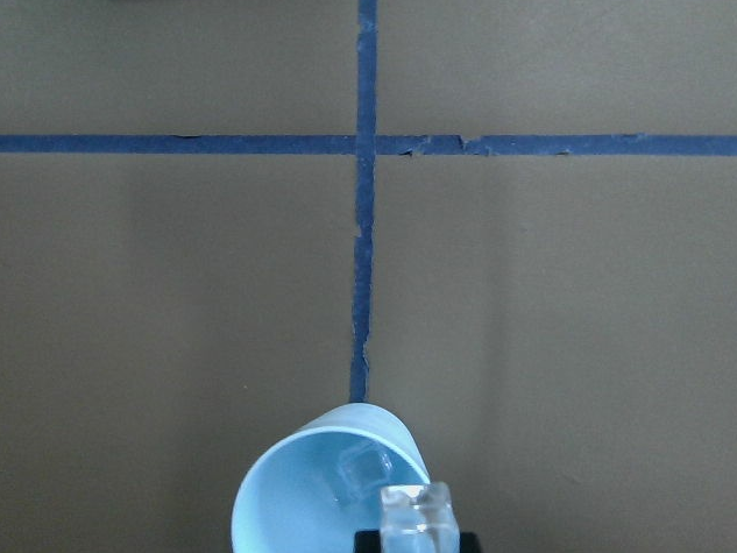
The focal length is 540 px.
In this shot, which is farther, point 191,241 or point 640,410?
point 191,241

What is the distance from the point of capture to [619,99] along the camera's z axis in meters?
0.262

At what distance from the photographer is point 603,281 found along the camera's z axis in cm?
26.3

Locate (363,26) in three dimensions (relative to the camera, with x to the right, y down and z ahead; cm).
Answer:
(-0.2, -12.8, 27.5)

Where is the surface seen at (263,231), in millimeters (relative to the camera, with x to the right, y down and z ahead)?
(-55, -24, 281)

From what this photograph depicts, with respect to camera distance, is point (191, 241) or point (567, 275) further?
point (191, 241)

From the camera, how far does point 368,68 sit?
275mm

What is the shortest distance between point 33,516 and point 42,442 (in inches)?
1.61

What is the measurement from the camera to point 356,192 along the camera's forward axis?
27.6 cm

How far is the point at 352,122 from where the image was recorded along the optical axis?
27.6 cm

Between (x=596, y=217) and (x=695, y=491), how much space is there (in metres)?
0.141

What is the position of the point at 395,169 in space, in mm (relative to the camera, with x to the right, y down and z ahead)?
(14, -55, 274)

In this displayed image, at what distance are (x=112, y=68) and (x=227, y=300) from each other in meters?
0.141

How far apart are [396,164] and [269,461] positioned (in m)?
0.153

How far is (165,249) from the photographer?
286 mm

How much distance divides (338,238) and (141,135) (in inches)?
4.72

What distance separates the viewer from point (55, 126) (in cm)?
29.3

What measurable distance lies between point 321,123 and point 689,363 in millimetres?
217

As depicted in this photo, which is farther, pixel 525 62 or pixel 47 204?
pixel 47 204

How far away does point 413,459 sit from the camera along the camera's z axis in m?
0.199

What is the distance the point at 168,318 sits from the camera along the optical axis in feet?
0.940
